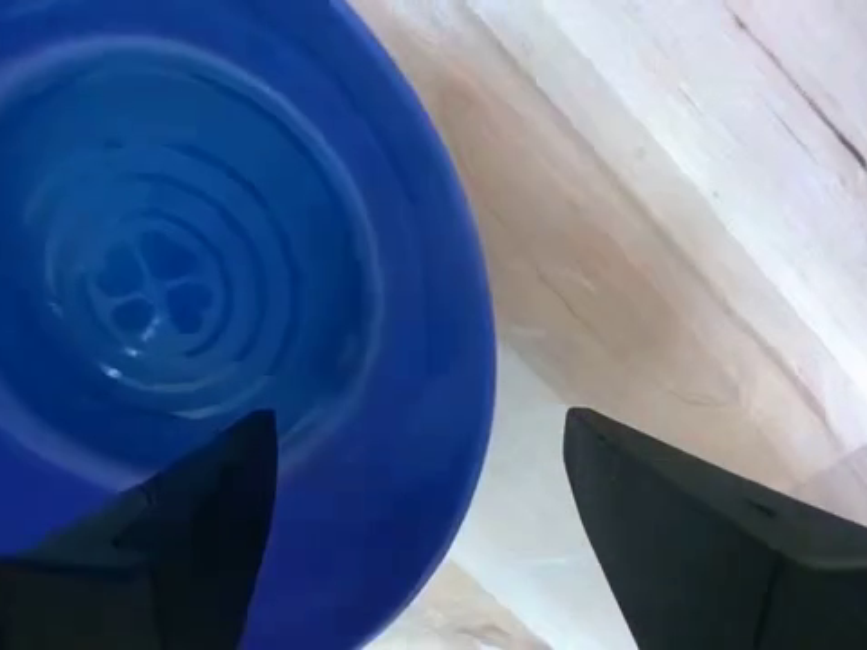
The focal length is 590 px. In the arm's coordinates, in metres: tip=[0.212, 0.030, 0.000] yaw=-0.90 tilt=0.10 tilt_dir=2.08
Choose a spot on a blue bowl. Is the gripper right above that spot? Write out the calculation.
Blue bowl: pixel (132, 233)
Where the gripper would land: (421, 425)
Gap right in the image ~ -0.058 m
Gap up in the image ~ 0.033 m
Image right, in the arm's axes = (cos(yaw), sin(yaw)) = (cos(-0.90), sin(-0.90)) = (0.622, -0.783)
Image up, in the arm's axes = (-sin(yaw), cos(yaw)) = (0.783, 0.622)
Move = gap right * image right + gap up * image up = -0.058 * (0.622, -0.783) + 0.033 * (0.783, 0.622) = (-0.010, 0.066) m
Target = tip + move = (0.212, 0.030) + (-0.010, 0.066) = (0.202, 0.096) m
Length of the move = sqrt((-0.010)**2 + 0.066**2) = 0.067 m
Lined up (within 0.02 m)? 0.067 >= 0.02, so no
